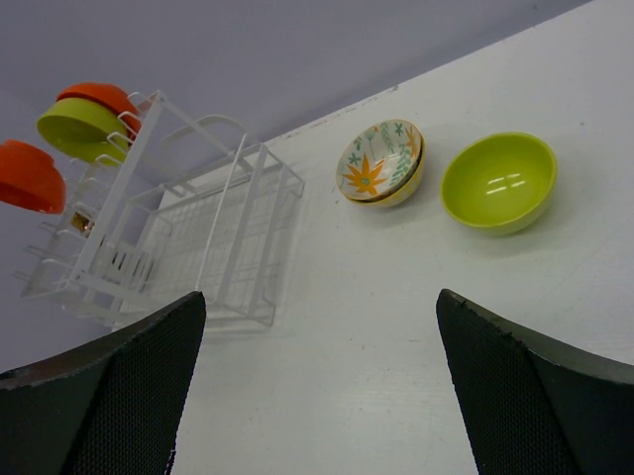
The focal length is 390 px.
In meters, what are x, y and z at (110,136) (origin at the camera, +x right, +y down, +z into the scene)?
(-0.276, -0.139, 0.497)

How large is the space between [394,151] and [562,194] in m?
0.211

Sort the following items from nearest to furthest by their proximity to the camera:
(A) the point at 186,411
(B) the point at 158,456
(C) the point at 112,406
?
(C) the point at 112,406
(B) the point at 158,456
(A) the point at 186,411

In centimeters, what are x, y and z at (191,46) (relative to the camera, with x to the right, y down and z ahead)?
(-22.1, -32.8, 64.0)

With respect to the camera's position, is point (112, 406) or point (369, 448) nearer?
point (112, 406)

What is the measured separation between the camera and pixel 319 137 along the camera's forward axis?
695mm

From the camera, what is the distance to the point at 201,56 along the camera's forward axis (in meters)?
0.657

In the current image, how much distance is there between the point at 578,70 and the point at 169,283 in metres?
0.741

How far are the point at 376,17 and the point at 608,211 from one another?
16.05 inches

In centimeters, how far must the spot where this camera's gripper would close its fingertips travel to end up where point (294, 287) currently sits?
41.6

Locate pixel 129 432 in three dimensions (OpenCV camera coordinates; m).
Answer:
(-0.046, 0.045, 0.091)

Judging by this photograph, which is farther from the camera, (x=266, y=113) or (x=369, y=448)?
(x=266, y=113)

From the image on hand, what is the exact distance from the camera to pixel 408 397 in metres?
0.394

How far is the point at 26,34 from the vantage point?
66.0 centimetres

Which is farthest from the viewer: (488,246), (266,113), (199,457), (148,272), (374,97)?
(148,272)

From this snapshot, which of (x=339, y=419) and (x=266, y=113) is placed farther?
(x=266, y=113)

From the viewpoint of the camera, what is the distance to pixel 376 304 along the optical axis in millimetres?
467

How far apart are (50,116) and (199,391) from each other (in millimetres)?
424

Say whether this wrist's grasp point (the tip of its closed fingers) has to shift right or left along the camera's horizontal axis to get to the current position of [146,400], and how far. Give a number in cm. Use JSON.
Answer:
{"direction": "left", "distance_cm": 4.5}

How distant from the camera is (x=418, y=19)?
0.556m

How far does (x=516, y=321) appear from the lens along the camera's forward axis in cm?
36.6

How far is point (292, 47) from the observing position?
0.621 m

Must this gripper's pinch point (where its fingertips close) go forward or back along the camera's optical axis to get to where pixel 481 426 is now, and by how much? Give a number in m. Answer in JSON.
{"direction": "back", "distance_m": 0.041}

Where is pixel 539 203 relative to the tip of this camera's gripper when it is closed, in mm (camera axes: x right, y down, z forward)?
(193, -54, 197)

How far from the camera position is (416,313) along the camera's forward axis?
0.430 metres

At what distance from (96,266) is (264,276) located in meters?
0.370

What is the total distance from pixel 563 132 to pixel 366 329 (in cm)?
31.1
